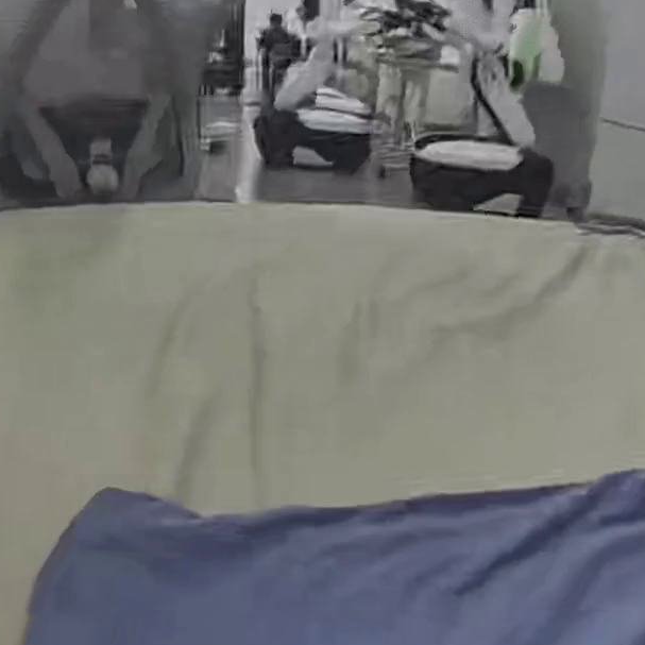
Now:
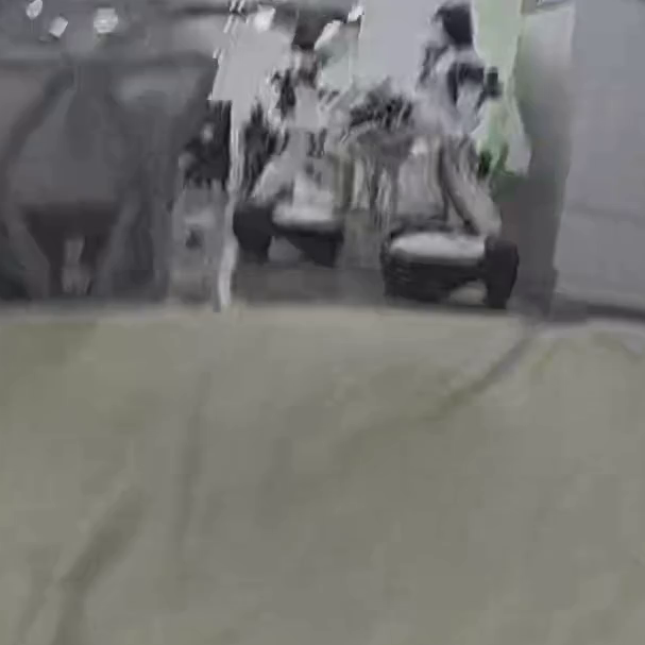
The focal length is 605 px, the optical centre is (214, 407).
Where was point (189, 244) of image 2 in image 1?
[211, 150]
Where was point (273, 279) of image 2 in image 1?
[300, 186]
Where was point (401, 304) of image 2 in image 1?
[441, 210]
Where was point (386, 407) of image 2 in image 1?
[453, 310]
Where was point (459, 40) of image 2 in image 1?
out of view
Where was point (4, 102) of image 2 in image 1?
out of view
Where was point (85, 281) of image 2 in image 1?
[113, 181]
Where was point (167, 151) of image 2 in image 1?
[200, 43]
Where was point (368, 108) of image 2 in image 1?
[398, 13]
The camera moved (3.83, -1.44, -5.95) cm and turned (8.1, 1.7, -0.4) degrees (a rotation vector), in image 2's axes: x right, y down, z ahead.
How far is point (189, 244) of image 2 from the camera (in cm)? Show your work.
Match in image 1: (211, 150)
Lens distortion: too large to triangulate
Depth ≈ 412.7 cm
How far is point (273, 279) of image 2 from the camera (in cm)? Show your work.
Match in image 1: (300, 186)
Lens distortion: too large to triangulate
Depth ≈ 328.3 cm
